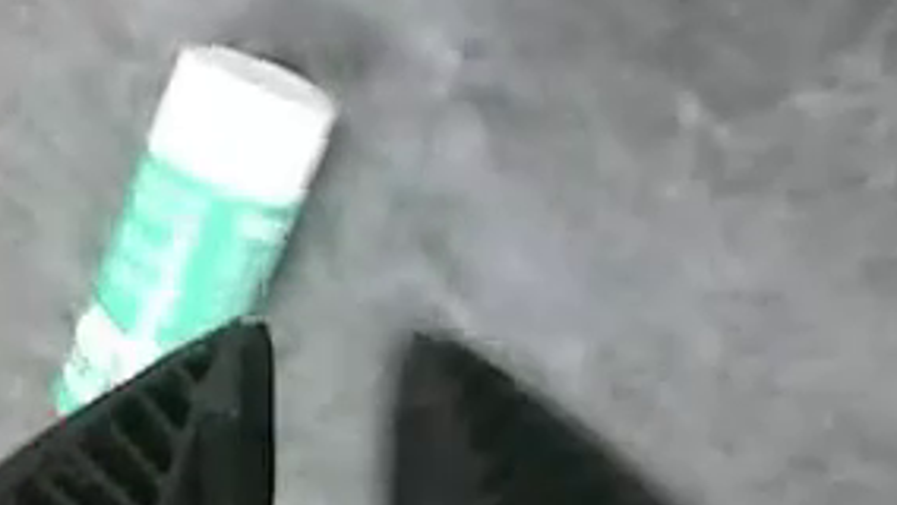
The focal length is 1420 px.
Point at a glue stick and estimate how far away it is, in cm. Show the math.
Position in the image: (200, 213)
Opposite edges: (117, 219), (274, 277)
Size in the image = √((274 - 117)² + (277 - 219)²) = 167 px
True size ≈ 2.1 cm
Depth = focal length · true size / size in the image = 1420 · 2.1 / 167 = 17.9 cm
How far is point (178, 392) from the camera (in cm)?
12.0
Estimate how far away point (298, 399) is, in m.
0.19
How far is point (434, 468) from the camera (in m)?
0.12
